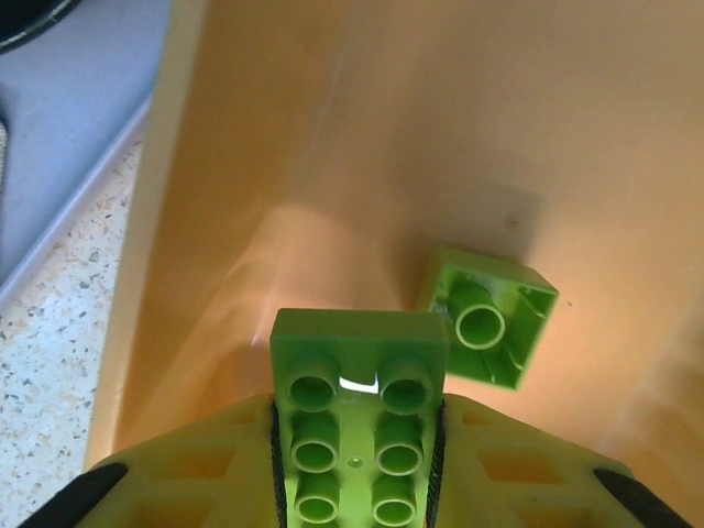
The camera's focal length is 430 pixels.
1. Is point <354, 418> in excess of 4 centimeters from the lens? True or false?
True.
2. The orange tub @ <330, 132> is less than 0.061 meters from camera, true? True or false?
False.
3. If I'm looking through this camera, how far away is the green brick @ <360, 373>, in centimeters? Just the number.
7.6
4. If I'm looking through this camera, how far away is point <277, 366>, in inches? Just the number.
3.0
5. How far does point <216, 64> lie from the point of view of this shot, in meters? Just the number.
0.071
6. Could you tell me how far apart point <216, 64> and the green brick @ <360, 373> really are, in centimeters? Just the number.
5.8
